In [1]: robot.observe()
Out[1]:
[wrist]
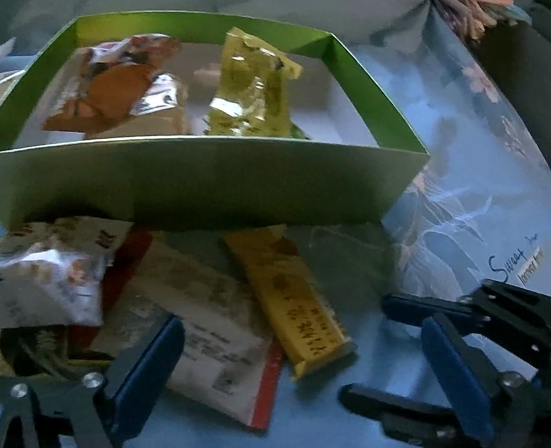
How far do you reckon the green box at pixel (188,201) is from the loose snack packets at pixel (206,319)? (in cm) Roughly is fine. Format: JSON {"result_cm": 6}
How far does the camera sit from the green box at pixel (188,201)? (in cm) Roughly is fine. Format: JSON {"result_cm": 16}
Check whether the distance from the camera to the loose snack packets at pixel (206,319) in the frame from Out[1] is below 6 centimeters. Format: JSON {"result": false}
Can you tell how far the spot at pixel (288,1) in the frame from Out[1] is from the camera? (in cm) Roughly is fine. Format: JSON {"result_cm": 42}
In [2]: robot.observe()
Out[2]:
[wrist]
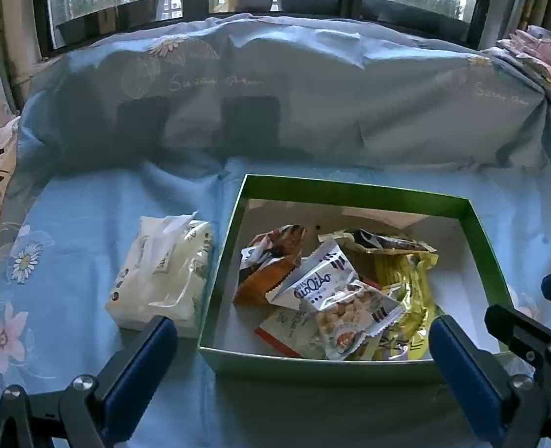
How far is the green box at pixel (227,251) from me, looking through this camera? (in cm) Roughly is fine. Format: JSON {"result_cm": 27}
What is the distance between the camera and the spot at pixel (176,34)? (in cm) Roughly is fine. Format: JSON {"result_cm": 45}
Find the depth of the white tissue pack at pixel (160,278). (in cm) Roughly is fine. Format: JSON {"result_cm": 25}
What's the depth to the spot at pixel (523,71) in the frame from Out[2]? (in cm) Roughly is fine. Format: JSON {"result_cm": 49}
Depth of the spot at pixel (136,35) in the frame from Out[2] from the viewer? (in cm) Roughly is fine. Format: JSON {"result_cm": 48}
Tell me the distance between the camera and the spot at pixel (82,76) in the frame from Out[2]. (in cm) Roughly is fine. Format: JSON {"result_cm": 43}
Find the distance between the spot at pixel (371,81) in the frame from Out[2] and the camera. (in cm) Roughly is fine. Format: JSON {"result_cm": 46}
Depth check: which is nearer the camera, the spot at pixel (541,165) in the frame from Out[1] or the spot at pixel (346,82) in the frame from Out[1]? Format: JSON {"result": "spot at pixel (346,82) in the frame from Out[1]"}
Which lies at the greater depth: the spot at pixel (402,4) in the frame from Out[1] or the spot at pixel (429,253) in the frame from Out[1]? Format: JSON {"result": "spot at pixel (402,4) in the frame from Out[1]"}
